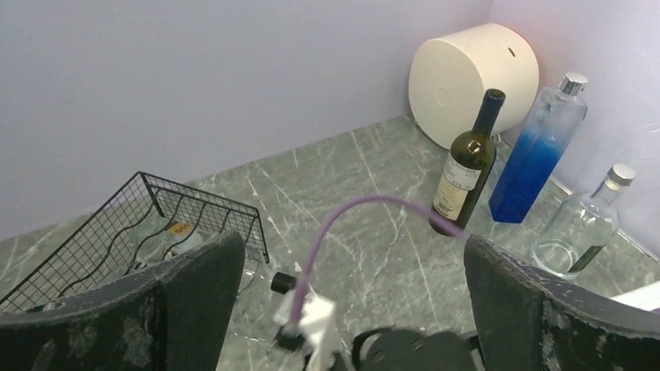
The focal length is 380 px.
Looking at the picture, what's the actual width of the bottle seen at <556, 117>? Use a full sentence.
Width-wise, the bottle seen at <556, 117> comes in at 7.5 centimetres.

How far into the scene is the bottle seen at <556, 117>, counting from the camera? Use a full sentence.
The z-distance from the camera to the bottle seen at <556, 117> is 59.0 centimetres.

